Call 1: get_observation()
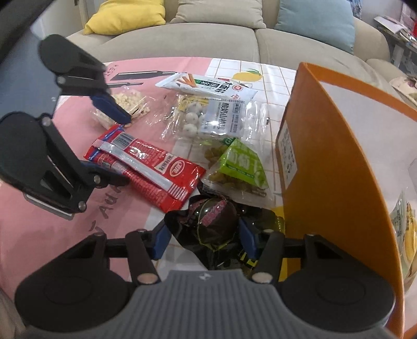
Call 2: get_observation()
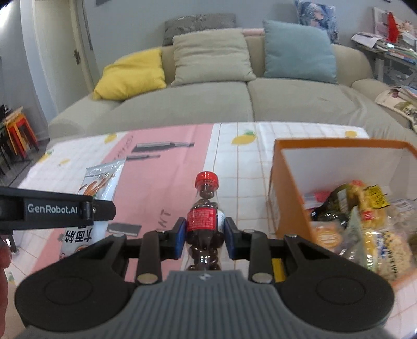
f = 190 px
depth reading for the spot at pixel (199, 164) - 406 millimetres.
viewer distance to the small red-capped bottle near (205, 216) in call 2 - 125 millimetres.
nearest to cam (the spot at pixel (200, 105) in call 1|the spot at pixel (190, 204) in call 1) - The spot at pixel (190, 204) in call 1.
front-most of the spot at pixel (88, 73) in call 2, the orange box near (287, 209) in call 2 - The orange box near (287, 209) in call 2.
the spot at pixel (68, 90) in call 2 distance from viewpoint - 1976 millimetres.
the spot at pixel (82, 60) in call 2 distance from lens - 2061 millimetres.
